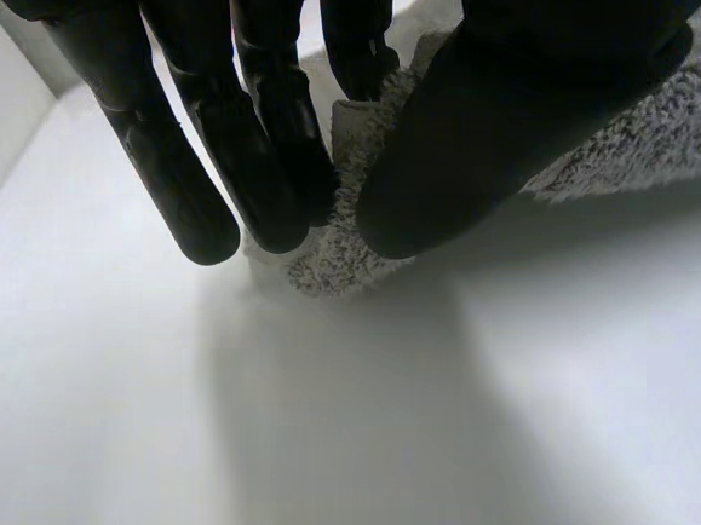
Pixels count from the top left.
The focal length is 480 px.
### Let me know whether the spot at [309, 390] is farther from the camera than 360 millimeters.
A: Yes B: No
B

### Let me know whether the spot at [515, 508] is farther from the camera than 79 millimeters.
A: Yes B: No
A

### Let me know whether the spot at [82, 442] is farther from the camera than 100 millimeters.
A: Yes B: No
A

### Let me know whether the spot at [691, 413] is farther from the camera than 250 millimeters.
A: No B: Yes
A

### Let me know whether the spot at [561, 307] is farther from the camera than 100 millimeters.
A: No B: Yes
B

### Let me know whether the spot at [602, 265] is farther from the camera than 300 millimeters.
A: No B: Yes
A

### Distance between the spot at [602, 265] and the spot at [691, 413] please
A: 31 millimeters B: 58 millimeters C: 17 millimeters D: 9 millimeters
B

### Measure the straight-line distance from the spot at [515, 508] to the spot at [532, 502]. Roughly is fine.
5 millimeters

